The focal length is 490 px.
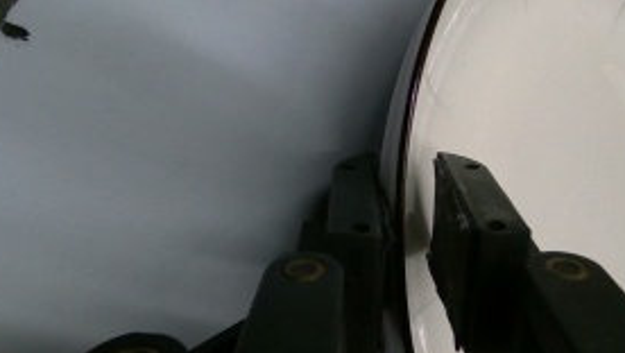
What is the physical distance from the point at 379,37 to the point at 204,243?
0.07 m

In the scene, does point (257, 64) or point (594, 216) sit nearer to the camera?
point (257, 64)

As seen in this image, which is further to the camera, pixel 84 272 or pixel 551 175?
pixel 551 175

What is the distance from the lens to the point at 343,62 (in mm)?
117

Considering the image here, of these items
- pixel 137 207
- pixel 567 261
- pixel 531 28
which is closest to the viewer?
pixel 567 261

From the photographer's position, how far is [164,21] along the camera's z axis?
0.10 meters

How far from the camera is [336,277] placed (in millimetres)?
68

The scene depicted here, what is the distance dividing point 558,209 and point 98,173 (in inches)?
4.84

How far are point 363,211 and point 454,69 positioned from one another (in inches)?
1.98

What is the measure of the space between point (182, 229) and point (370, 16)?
0.07 meters

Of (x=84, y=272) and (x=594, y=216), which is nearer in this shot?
(x=84, y=272)

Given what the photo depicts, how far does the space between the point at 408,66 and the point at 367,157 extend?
0.03 meters

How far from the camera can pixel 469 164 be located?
0.10m

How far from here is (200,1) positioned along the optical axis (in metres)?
0.10

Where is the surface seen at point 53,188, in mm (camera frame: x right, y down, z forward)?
(-43, 2, 88)

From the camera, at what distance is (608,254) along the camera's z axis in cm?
15.4

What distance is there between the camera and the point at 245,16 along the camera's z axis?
106 millimetres

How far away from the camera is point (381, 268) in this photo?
0.08 metres

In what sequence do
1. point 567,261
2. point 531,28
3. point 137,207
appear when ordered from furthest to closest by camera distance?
point 531,28 → point 137,207 → point 567,261

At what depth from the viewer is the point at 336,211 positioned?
8.2 cm

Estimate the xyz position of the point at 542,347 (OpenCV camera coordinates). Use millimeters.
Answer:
(31, 23, 62)

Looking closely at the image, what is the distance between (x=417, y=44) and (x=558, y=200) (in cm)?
8.5

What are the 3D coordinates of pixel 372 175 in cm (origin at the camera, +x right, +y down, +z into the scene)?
(1.2, 0.0, 9.7)
